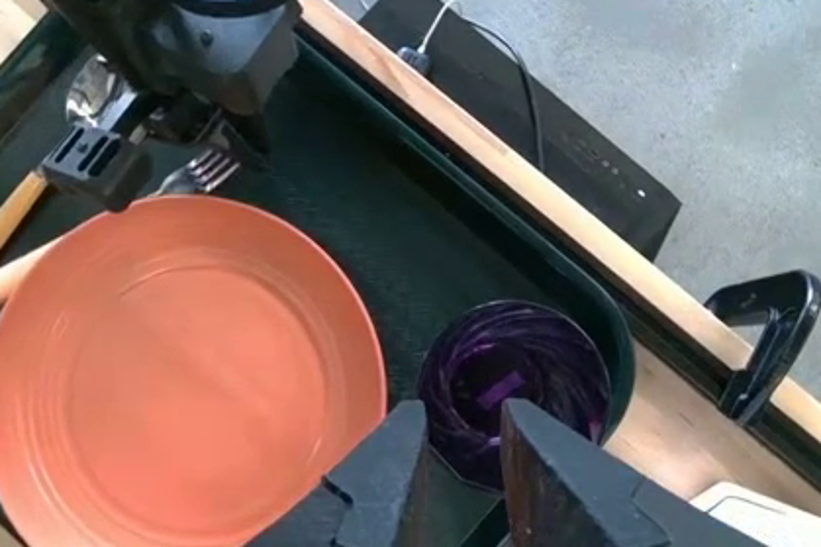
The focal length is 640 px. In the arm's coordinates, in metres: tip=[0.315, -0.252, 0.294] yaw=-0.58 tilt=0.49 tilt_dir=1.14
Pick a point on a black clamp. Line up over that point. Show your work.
Black clamp: pixel (774, 302)
Going straight down, the gripper lands at: (464, 402)
Error right in the image ≈ 0.194 m
Error up in the image ≈ 0.062 m
Image right, in the arm's axes = (cos(yaw), sin(yaw)) = (cos(-0.58), sin(-0.58)) = (0.836, -0.548)
Image up, in the arm's axes = (-sin(yaw), cos(yaw)) = (0.548, 0.836)
Move = error right × image right + error up × image up = 0.194 × (0.836, -0.548) + 0.062 × (0.548, 0.836) = (0.196, -0.054) m
New position = tip + move = (0.315, -0.252) + (0.196, -0.054) = (0.511, -0.306) m
Length of the move = √(0.196² + (-0.054)²) = 0.203 m
Lined up to begin with (within 0.02 m)? 0.203 ≥ 0.02, so no
